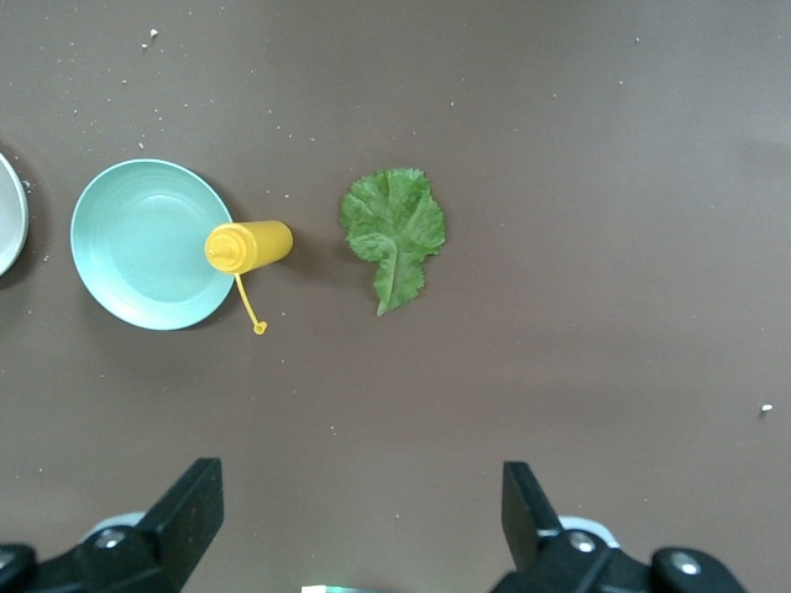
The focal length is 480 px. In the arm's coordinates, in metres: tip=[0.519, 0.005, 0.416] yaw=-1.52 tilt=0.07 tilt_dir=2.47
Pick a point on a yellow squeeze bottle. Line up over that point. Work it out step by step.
Yellow squeeze bottle: at (240, 247)
Going straight down, the gripper lands at: (401, 290)
Error right in the picture ≈ -0.137 m
Error up in the picture ≈ 0.062 m
Picture right, in the arm's axes = (cos(yaw), sin(yaw)) = (cos(-1.52), sin(-1.52)) = (0.051, -0.999)
Picture up, in the arm's axes = (-sin(yaw), cos(yaw)) = (0.999, 0.051)
Move = error right × picture right + error up × picture up = -0.137 × (0.051, -0.999) + 0.062 × (0.999, 0.051) = (0.055, 0.140) m
Target = tip + move = (0.519, 0.005) + (0.055, 0.140) = (0.574, 0.145) m
Distance to move = √(0.055² + 0.140²) = 0.150 m
Lined up before moving (within 0.02 m)? 0.150 ≥ 0.02, so no
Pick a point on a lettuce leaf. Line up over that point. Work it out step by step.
Lettuce leaf: at (391, 216)
Going straight down, the gripper lands at: (401, 290)
Error right in the picture ≈ -0.012 m
Error up in the picture ≈ 0.087 m
Picture right, in the arm's axes = (cos(yaw), sin(yaw)) = (cos(-1.52), sin(-1.52)) = (0.051, -0.999)
Picture up, in the arm's axes = (-sin(yaw), cos(yaw)) = (0.999, 0.051)
Move = error right × picture right + error up × picture up = -0.012 × (0.051, -0.999) + 0.087 × (0.999, 0.051) = (0.086, 0.016) m
Target = tip + move = (0.519, 0.005) + (0.086, 0.016) = (0.605, 0.021) m
Distance to move = √(0.086² + 0.016²) = 0.087 m
Lined up before moving (within 0.02 m)? 0.087 ≥ 0.02, so no
